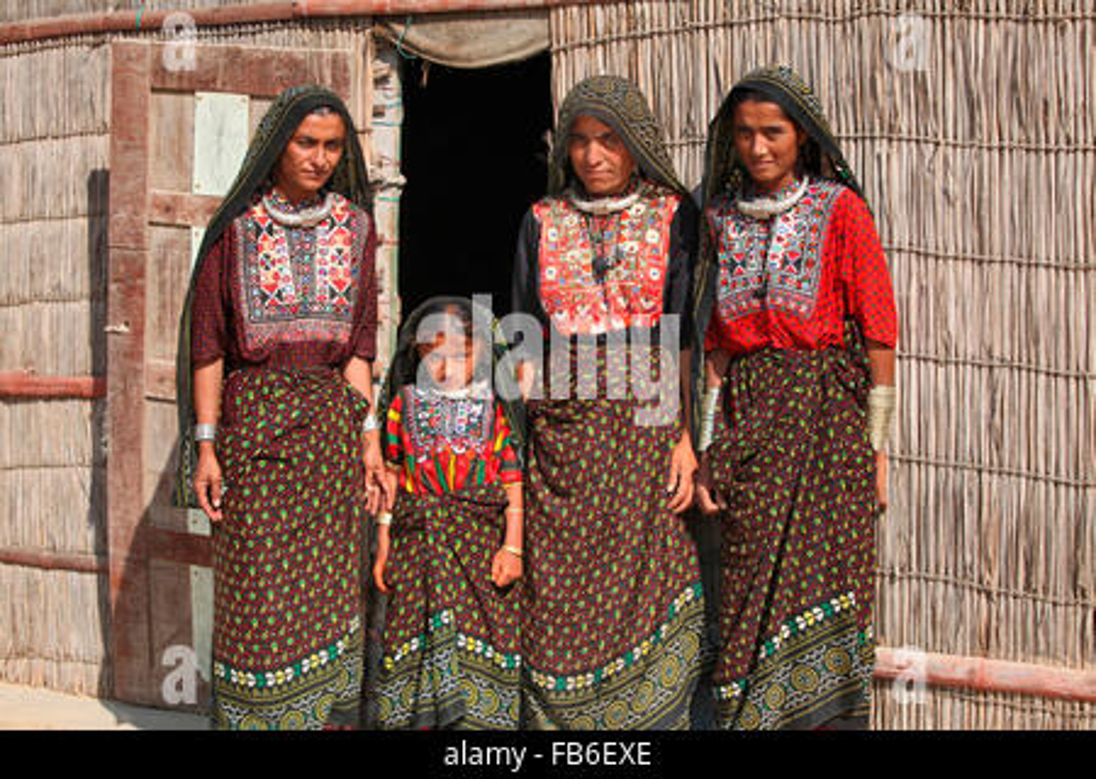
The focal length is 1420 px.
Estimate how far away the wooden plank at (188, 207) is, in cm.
512.5
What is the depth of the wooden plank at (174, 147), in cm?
512.9
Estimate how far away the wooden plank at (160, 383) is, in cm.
519.5
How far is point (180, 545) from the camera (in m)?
5.238
